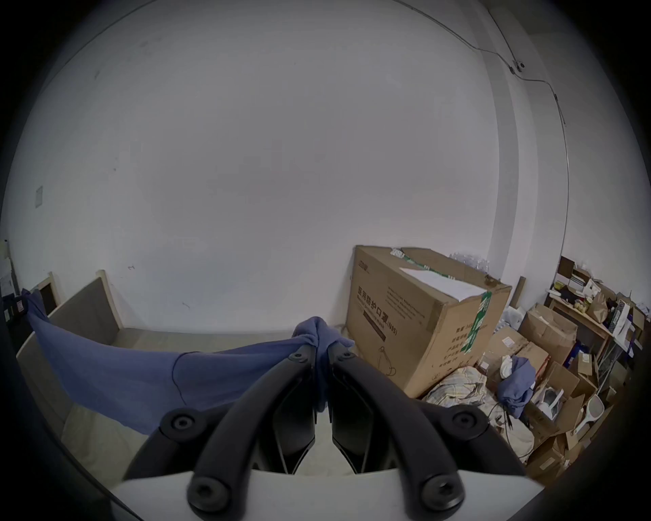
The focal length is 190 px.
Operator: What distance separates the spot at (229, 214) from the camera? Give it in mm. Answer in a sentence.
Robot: Relative to the camera, the spot at (229, 214) sits at a depth of 782 mm.
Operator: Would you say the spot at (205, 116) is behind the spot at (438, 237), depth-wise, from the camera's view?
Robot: No
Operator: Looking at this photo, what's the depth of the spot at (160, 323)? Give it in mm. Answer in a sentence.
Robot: The spot at (160, 323) is at a depth of 806 mm.
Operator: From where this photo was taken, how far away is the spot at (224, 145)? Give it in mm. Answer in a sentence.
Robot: The z-distance from the camera to the spot at (224, 145) is 672 mm.
